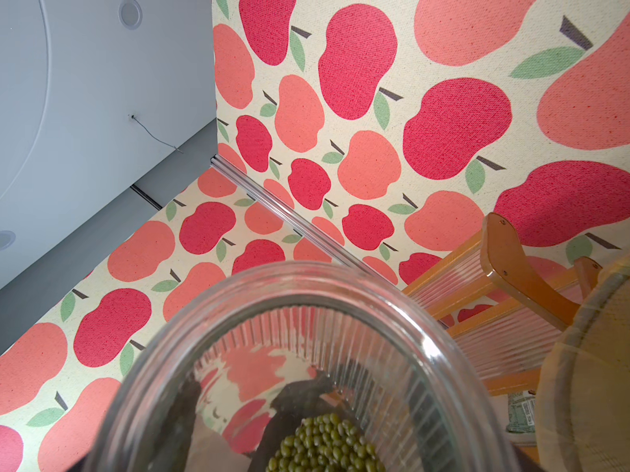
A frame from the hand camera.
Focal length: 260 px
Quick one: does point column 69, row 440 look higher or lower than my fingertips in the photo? lower
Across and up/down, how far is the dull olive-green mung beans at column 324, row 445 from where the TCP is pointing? 0.008 meters to the right, 0.013 meters down
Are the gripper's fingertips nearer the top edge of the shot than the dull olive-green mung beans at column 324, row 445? yes
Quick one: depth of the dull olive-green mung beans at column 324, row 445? 0.089 meters
